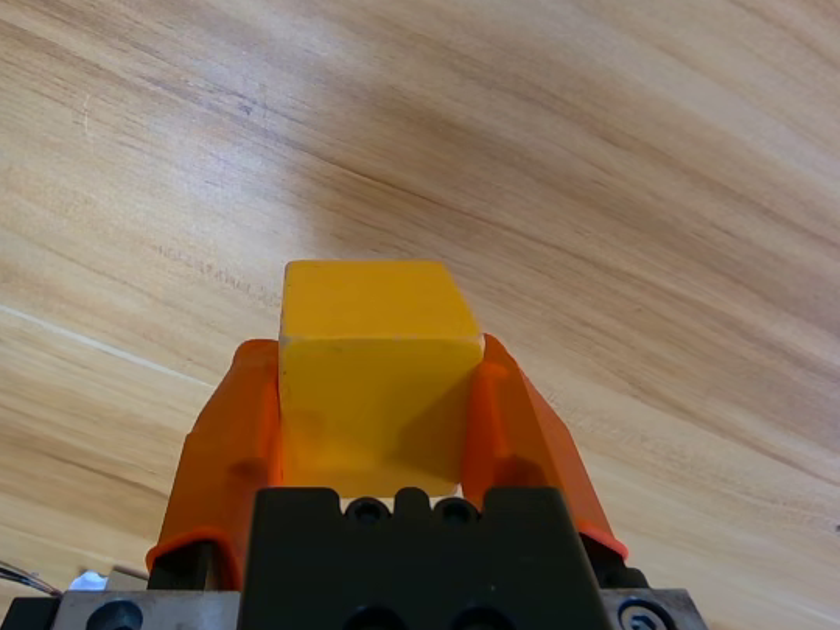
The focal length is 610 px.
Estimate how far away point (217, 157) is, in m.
0.192
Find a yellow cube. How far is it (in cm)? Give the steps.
Position in the image: (381, 346)
Endpoints: (280, 378), (470, 378)
Size in the image = 470 - 280 = 190 px
True size ~ 3.8 cm
Depth = focal length * true size / size in the image = 610 * 3.8 / 190 = 12.2 cm
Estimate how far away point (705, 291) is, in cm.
20.9
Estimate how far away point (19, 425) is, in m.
0.243
